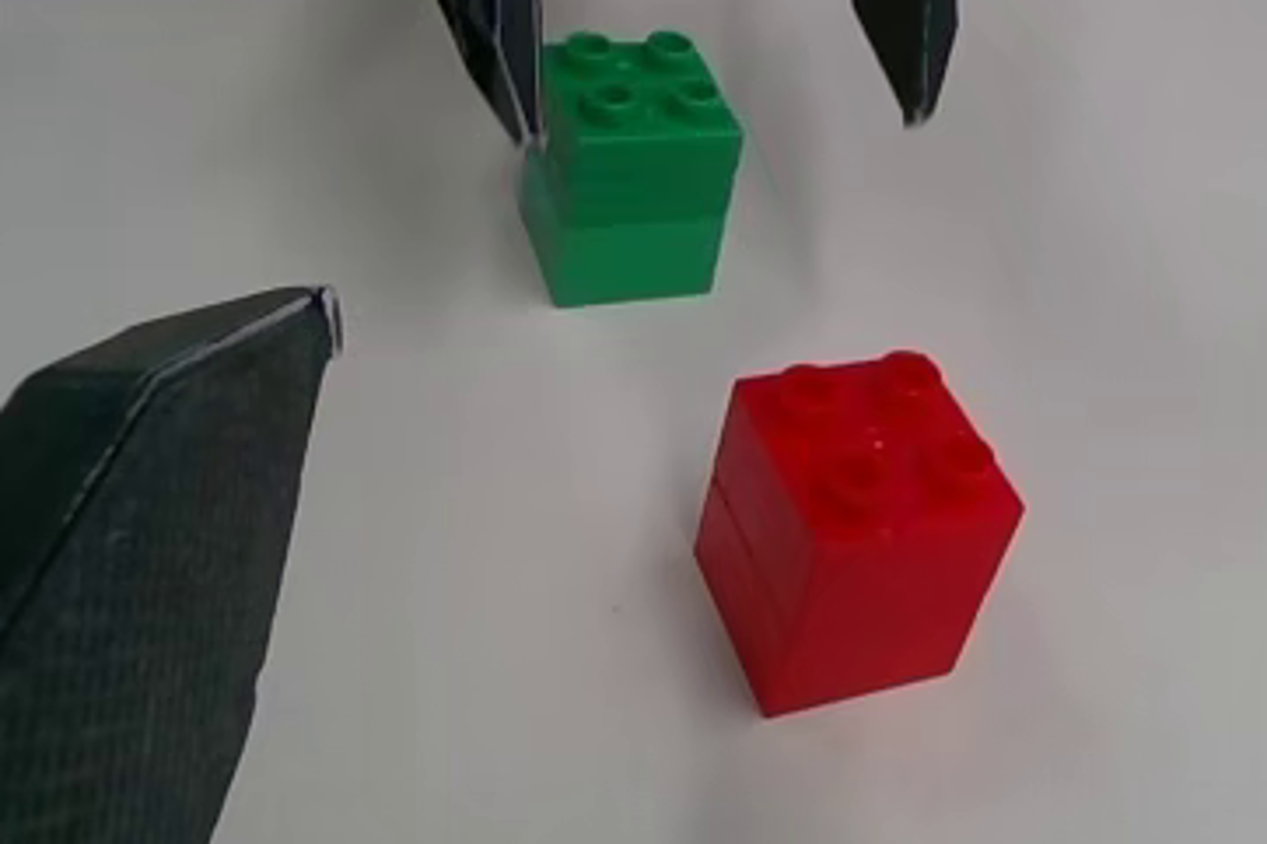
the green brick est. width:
3.2 centimeters
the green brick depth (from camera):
23.1 centimeters
